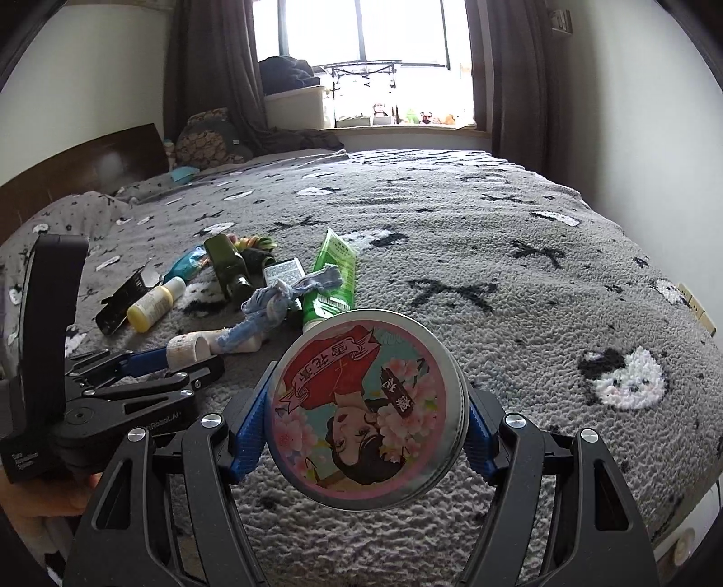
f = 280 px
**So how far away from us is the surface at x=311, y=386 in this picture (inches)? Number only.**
3

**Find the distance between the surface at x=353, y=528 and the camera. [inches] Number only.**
4

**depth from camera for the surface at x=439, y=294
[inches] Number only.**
9

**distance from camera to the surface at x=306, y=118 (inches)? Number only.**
58

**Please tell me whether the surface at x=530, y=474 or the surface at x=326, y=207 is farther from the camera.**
surface at x=326, y=207

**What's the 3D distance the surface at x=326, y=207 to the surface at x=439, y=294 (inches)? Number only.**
12

